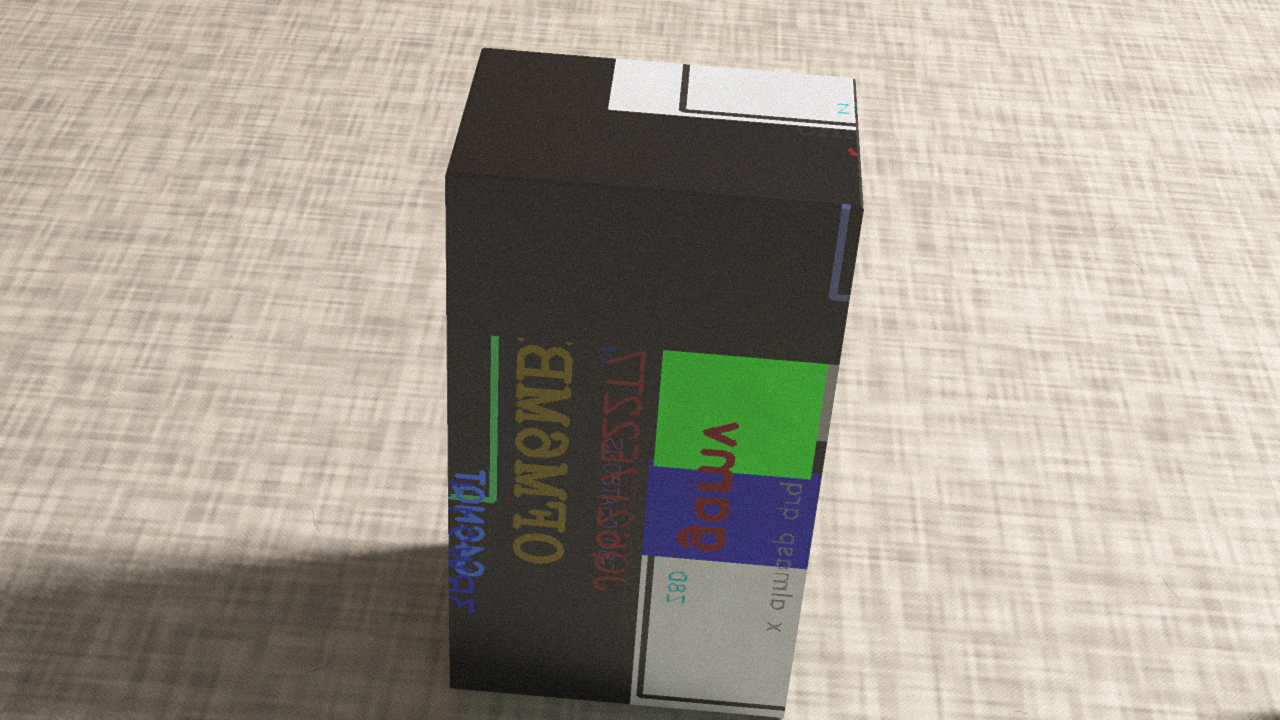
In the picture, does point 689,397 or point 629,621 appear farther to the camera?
point 629,621

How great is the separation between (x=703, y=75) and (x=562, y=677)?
0.544 feet

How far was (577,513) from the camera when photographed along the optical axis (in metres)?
0.448

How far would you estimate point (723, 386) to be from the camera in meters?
0.421

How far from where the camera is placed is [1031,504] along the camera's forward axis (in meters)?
0.565

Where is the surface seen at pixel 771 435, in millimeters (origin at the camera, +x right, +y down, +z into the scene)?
(31, 18, 429)

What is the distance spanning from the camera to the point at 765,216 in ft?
1.286

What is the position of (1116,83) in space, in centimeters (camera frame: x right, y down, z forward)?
(20.9, -12.1, 79.0)

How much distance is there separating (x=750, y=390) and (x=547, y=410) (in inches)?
1.91

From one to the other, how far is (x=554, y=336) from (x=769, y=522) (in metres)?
0.075

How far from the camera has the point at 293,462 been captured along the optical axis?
56.0cm

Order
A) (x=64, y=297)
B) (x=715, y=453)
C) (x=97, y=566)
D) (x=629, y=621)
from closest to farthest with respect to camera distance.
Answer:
(x=715, y=453) < (x=629, y=621) < (x=97, y=566) < (x=64, y=297)

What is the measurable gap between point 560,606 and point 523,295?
3.87 inches

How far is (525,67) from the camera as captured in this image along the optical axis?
0.430 metres

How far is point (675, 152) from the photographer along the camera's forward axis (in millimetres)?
403

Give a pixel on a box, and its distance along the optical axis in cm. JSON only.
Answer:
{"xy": [641, 372], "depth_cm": 42.0}

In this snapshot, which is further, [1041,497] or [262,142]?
[262,142]

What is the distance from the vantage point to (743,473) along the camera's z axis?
1.432 ft
